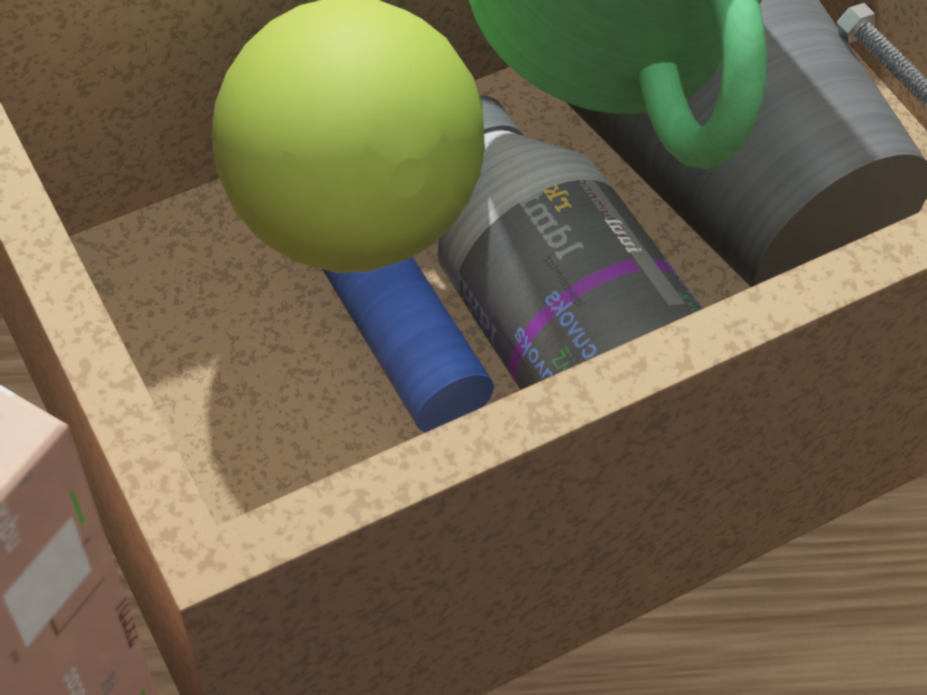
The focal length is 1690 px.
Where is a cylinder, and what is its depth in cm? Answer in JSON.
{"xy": [415, 342], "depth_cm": 46.5}
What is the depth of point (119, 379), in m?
0.35
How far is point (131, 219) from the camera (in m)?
0.52
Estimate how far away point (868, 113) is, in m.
0.45
